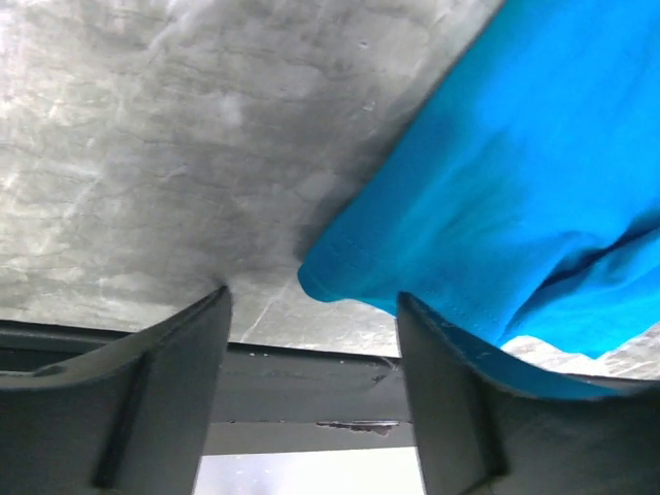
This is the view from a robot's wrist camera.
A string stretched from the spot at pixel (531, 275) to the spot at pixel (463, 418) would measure 0.09 m.
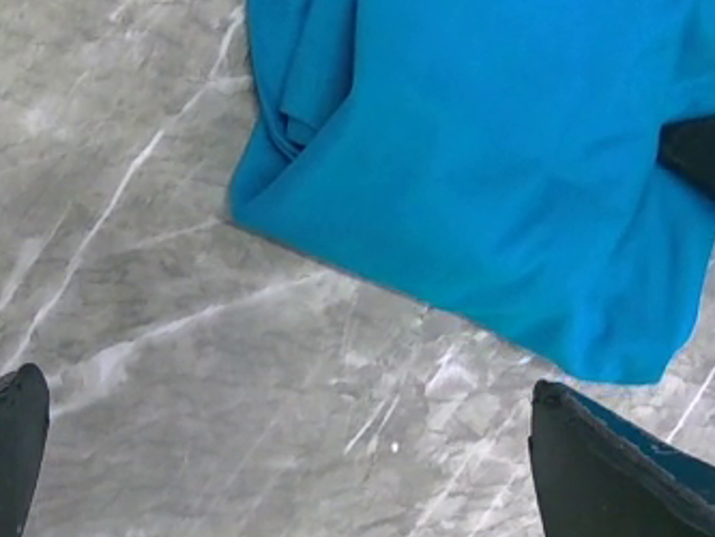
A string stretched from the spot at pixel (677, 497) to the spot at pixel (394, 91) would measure 0.19 m.
